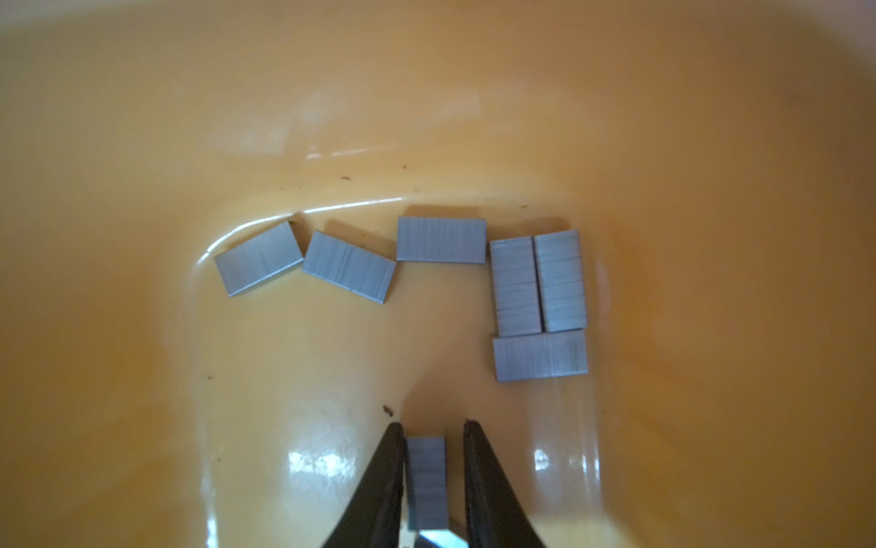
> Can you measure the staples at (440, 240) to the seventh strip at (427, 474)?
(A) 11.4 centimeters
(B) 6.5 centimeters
(B)
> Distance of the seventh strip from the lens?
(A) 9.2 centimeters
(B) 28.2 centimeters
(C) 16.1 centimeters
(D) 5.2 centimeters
(A)
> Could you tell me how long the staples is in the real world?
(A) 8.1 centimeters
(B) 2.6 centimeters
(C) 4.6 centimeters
(B)
